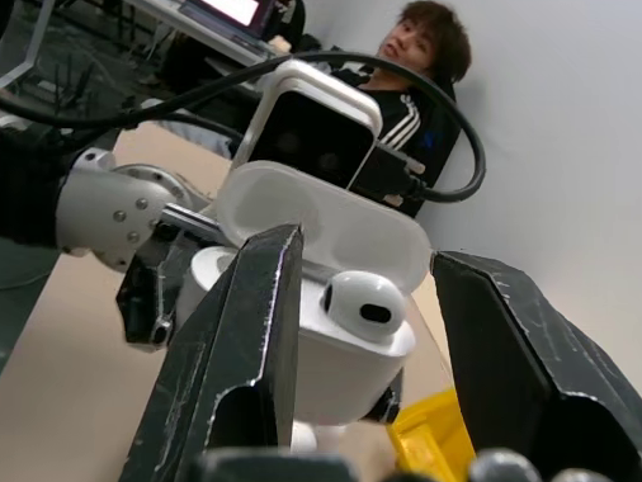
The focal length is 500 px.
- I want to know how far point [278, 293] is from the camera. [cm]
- In camera coordinates, point [278, 293] has a depth of 7.1 cm.
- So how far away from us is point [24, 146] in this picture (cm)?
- Seen from the camera, point [24, 146] lies at a depth of 25.4 cm.
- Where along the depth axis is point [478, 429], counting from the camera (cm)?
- Looking through the camera, point [478, 429] is about 8.0 cm away.
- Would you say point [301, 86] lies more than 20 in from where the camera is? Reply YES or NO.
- NO
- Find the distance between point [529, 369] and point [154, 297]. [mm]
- The distance separating point [529, 369] and point [154, 297] is roughly 106 mm.
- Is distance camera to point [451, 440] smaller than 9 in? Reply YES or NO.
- NO
